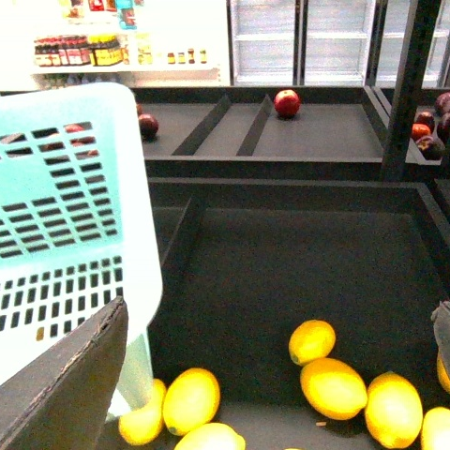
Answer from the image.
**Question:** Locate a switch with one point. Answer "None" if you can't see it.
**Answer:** None

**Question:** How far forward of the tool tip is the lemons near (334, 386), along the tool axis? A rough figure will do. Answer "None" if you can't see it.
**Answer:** 222 mm

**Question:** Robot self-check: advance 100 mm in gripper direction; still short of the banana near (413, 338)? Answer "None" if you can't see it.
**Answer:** None

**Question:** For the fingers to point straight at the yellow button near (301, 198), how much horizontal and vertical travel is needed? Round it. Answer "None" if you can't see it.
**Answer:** None

